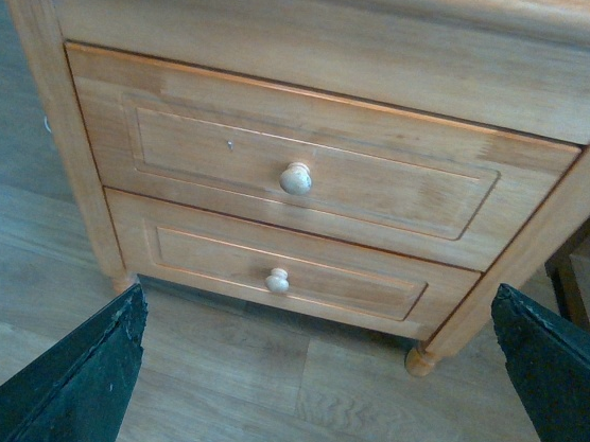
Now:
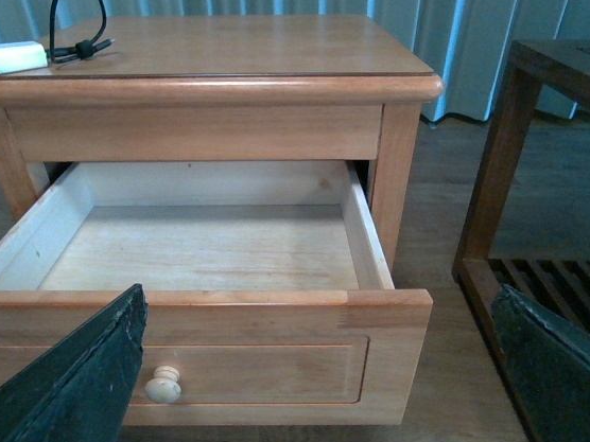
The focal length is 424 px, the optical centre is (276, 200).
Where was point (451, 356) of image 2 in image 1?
hidden
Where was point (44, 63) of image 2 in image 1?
out of view
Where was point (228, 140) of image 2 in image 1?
[370, 68]
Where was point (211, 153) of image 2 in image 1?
[337, 81]
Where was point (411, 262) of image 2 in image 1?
hidden
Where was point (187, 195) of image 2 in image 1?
hidden
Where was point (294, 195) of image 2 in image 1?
hidden
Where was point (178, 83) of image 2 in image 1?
out of view
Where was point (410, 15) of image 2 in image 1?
out of view
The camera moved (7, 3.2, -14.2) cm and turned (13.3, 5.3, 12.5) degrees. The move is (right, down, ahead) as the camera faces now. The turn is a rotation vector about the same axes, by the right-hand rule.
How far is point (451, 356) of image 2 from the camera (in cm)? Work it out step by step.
Same point in image 1: hidden, so can't triangulate
Depth by eye ≈ 72.4 cm
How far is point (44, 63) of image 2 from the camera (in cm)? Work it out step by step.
Same point in image 1: out of view, so can't triangulate
Depth by eye ≈ 41.1 cm
